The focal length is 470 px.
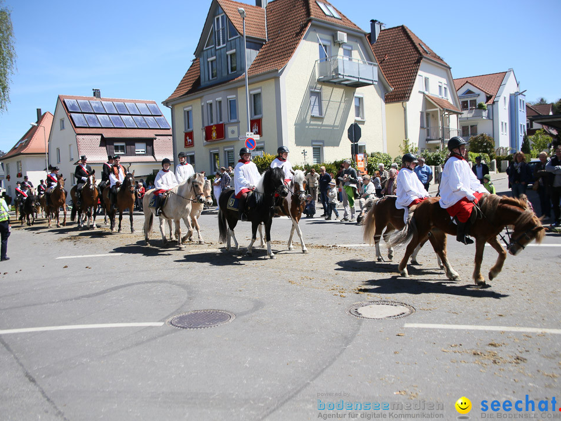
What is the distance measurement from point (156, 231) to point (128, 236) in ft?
4.56

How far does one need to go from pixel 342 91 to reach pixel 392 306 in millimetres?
30578

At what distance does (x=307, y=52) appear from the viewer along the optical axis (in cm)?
3249

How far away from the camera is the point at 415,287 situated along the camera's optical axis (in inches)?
286

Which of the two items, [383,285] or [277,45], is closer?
[383,285]

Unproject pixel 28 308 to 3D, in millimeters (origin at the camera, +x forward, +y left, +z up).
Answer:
(6985, 3769, -1462)

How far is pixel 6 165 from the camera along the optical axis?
218 feet

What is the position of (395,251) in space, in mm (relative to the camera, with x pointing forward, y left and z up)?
(10671, -2596, -918)

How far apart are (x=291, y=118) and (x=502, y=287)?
25.8m

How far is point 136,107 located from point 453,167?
180 feet

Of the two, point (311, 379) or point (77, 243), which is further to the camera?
point (77, 243)

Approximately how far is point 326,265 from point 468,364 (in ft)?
16.5

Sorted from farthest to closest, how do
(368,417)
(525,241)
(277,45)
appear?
(277,45)
(525,241)
(368,417)

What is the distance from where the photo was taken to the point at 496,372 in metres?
4.11

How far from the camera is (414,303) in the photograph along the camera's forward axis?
6392mm

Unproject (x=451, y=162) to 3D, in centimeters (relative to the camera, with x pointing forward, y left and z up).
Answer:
(723, -262, 74)

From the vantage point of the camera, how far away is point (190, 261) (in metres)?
10.3

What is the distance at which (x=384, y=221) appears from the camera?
9.16 metres

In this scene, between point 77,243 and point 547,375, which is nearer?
point 547,375

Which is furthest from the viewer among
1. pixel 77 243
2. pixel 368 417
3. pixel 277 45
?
pixel 277 45

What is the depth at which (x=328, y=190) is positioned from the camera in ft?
60.6

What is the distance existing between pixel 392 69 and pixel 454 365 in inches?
1627

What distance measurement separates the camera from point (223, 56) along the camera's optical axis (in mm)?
34610
